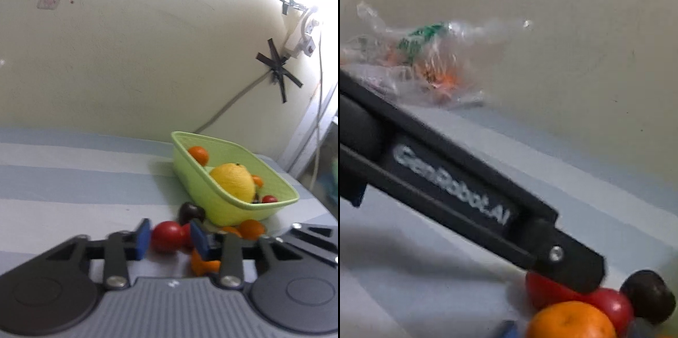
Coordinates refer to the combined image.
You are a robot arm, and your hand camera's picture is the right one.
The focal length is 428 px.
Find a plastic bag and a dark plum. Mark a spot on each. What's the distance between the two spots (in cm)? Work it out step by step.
Plastic bag: at (420, 56), depth ≈ 47.6 cm
Dark plum: at (650, 295), depth ≈ 20.9 cm
Offset in the image plane ≈ 33.8 cm
Depth offset = 47.6 - 20.9 = 26.7 cm
Total distance = √(offset in the image plane² + depth offset²) = √(33.8² + 26.7²) = 43.1 cm
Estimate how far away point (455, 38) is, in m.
0.477
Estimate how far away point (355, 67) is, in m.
0.458
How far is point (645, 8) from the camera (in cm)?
37.8
